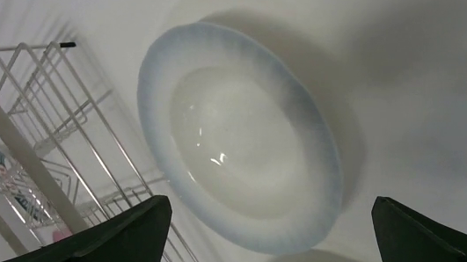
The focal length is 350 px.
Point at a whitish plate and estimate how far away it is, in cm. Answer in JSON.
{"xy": [239, 137], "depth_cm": 28.2}
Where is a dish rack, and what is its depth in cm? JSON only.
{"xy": [85, 141], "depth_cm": 44.4}
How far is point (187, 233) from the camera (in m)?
0.409
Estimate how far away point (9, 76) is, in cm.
44.4
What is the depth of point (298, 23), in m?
0.206
